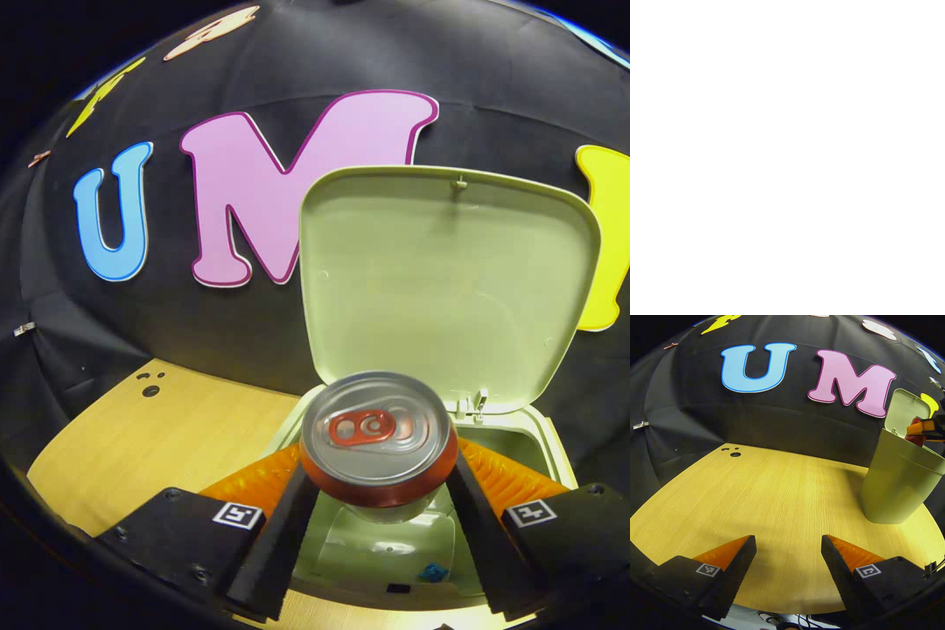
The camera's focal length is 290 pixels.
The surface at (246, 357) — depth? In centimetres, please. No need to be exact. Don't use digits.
fifty-five centimetres
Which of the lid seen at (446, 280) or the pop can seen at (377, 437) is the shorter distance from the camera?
the pop can
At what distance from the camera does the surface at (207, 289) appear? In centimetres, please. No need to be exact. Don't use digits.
forty-five centimetres
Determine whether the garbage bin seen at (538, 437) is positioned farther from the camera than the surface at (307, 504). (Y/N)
Y
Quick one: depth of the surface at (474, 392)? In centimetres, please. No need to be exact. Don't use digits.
eighteen centimetres
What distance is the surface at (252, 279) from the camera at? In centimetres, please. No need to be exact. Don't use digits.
forty-one centimetres
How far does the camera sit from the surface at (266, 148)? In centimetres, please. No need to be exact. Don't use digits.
twenty-nine centimetres
